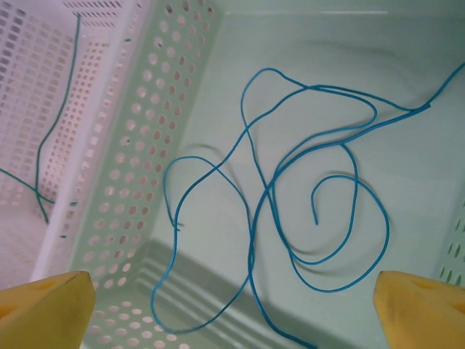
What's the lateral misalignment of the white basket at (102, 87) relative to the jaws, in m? 0.095 m to the left.
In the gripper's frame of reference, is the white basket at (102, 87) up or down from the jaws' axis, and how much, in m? 0.042 m up.
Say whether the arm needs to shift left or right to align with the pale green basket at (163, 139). Left.
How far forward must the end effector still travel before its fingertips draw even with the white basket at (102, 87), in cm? 14.6 cm.
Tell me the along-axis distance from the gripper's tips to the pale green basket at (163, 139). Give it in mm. 196 mm.
